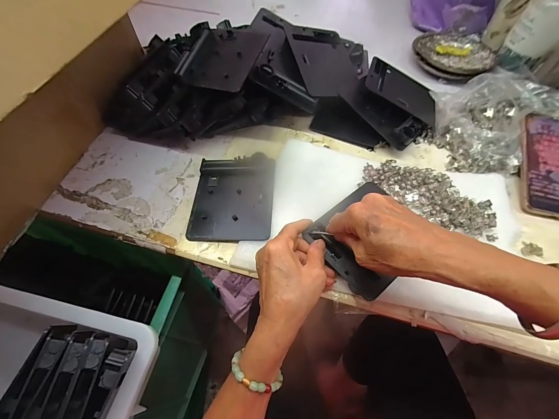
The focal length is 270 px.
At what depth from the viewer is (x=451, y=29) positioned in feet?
1.774

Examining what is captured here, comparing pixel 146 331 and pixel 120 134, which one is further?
pixel 120 134

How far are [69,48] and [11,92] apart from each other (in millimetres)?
64

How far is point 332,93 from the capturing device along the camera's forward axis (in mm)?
415

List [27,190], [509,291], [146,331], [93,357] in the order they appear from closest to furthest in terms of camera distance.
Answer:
1. [509,291]
2. [93,357]
3. [146,331]
4. [27,190]

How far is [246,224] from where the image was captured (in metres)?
0.352

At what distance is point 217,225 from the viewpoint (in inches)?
13.90

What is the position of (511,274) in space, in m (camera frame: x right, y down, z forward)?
(0.164, 0.046, 0.192)

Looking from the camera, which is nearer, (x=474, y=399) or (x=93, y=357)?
(x=93, y=357)

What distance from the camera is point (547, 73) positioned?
420mm

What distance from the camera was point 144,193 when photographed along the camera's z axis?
388 millimetres

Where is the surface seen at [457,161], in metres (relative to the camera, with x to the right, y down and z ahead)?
(0.268, -0.072, 0.409)

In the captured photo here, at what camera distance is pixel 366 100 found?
0.427 m

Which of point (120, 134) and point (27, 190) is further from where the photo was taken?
point (120, 134)

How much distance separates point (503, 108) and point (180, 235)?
0.541 metres

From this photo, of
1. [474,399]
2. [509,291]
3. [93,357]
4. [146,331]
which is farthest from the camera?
[474,399]

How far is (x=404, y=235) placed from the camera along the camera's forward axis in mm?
222

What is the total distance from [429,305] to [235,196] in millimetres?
273

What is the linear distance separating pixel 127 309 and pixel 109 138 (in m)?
0.305

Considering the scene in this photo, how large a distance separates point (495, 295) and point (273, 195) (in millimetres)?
253

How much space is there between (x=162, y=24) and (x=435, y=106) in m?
0.614

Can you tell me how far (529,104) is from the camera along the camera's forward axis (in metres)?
0.391

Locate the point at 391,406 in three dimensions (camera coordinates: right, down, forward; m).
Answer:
(0.188, 0.332, 0.456)
